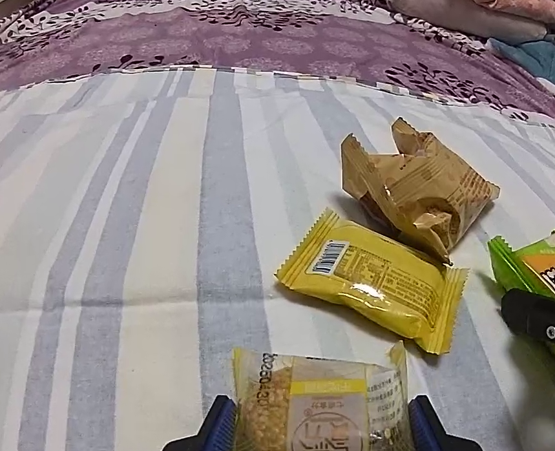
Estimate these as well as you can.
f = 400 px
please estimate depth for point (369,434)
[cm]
About 10 cm from the camera.
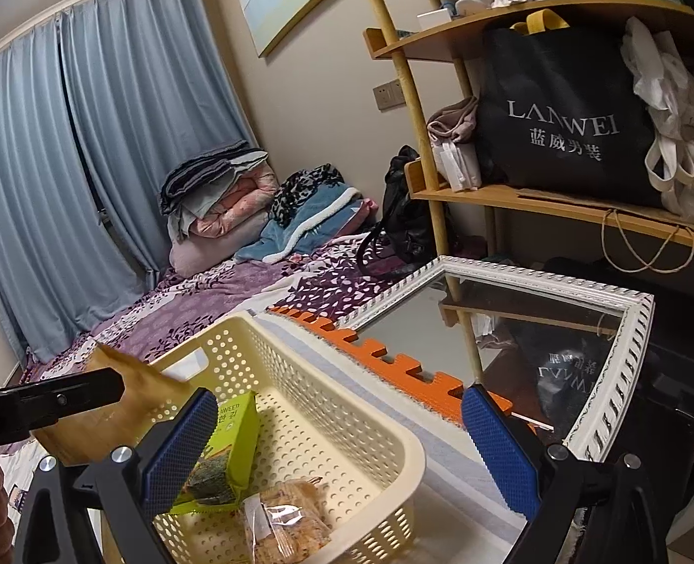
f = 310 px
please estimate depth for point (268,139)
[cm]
About 162 cm from the camera.
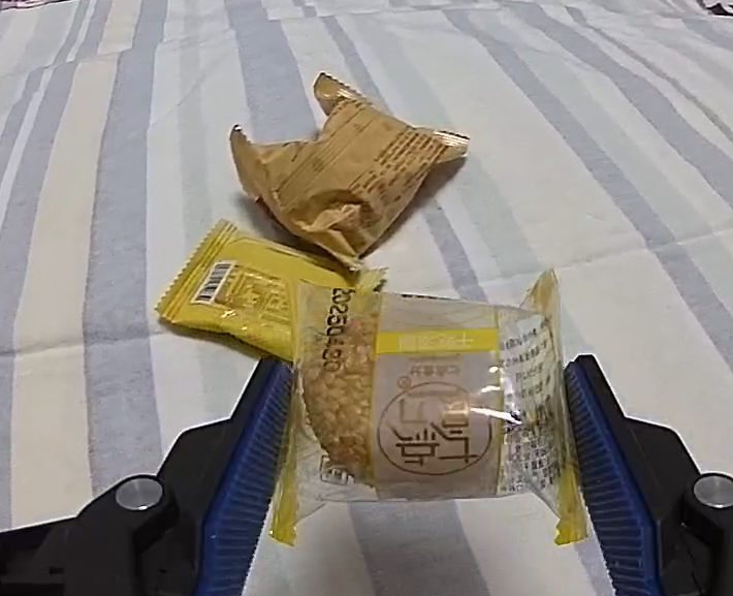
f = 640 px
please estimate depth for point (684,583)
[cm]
About 6 cm from the camera.
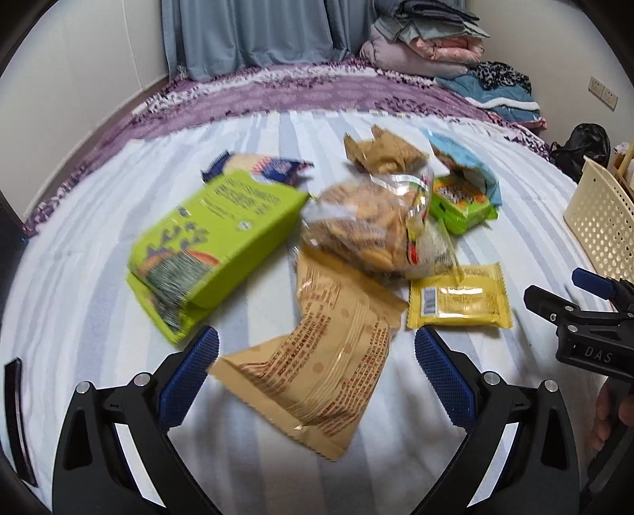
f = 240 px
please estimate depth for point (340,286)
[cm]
About 14 cm from the camera.
